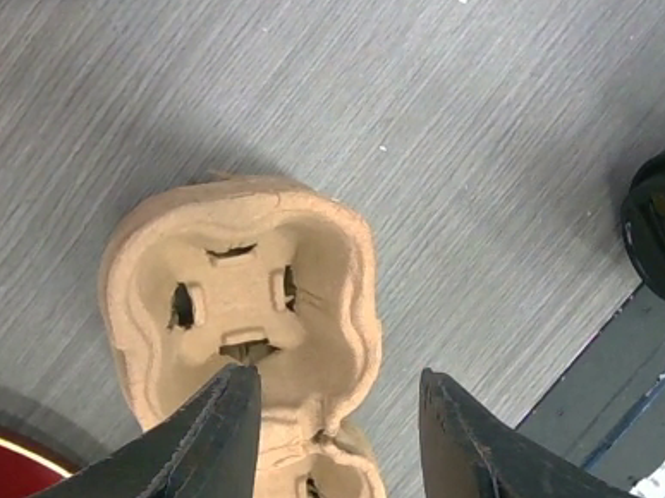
<question>How far do you reckon the brown cardboard cup carrier at column 248, row 309 is from the surface at column 105, row 86?</question>
<answer>11.7 cm</answer>
<question>Need the farther of the surface at column 201, row 455 and the surface at column 506, row 50 from the camera.</question>
<answer>the surface at column 506, row 50</answer>
<question>Give me the range from the camera to the brown cardboard cup carrier at column 248, row 309.</question>
<answer>30.2 cm</answer>
<question>How much farther away does the surface at column 640, row 323 sit than the surface at column 301, row 320?</question>
<answer>8.9 cm</answer>
<question>Check whether the distance from the camera to the surface at column 105, row 86 is below 10 cm. Write 1 for yes and 0 for no.</question>
<answer>0</answer>
